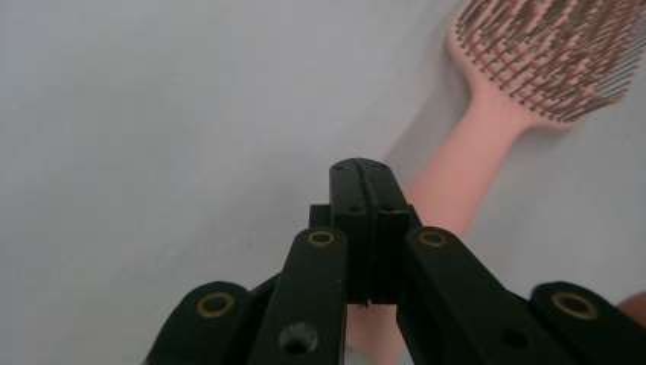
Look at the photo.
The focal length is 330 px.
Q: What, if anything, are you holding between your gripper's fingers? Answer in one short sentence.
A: My fingers look closed together, and I can't see anything held between them.
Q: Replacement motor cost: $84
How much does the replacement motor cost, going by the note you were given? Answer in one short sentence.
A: The replacement motor costs $84.
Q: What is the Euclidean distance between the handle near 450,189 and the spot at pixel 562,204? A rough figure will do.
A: Roughly 6 cm.
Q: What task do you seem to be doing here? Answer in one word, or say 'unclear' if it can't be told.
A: Unclear
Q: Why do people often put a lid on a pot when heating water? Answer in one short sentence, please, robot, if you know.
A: A lid keeps the heat in, so the water boils sooner.
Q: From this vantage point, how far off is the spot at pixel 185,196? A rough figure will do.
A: Roughly 13 cm.
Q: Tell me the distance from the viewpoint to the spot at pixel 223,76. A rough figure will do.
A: Roughly 14 cm.
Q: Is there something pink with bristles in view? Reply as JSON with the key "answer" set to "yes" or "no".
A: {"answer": "yes"}
